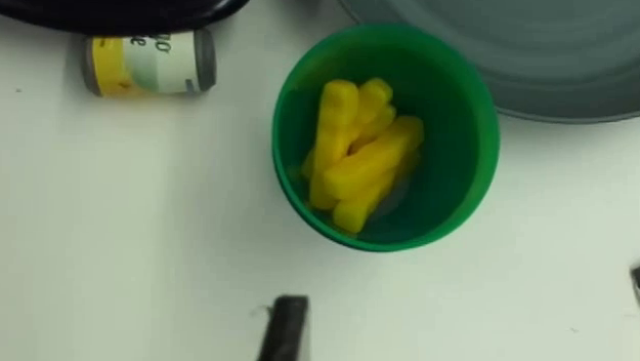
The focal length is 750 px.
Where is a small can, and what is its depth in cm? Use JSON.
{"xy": [158, 63], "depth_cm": 31.4}
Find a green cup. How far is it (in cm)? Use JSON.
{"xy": [394, 52], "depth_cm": 27.0}
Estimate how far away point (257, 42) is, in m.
0.344
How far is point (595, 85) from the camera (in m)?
0.353
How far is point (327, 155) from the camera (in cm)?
28.1
